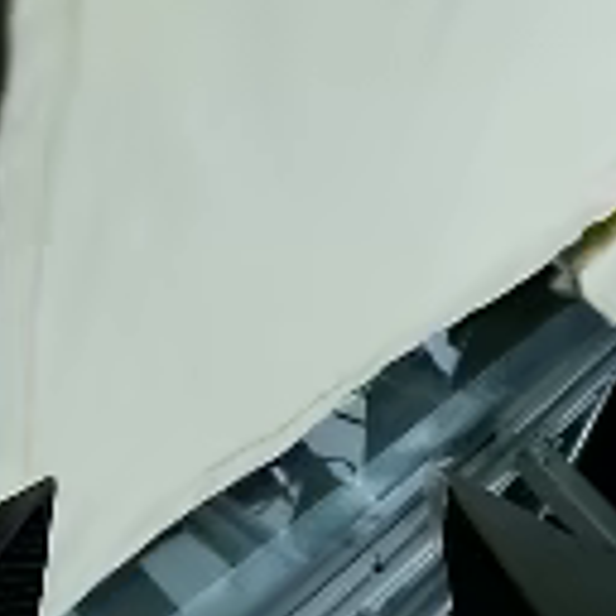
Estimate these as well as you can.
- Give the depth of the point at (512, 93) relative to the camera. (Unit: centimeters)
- ~37.5cm
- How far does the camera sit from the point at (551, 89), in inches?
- ~15.7in
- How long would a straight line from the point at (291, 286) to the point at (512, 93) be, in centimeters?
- ~10.7cm
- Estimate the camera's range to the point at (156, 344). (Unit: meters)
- ~0.283m
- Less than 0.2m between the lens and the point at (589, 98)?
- no
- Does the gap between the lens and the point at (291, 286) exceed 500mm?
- no
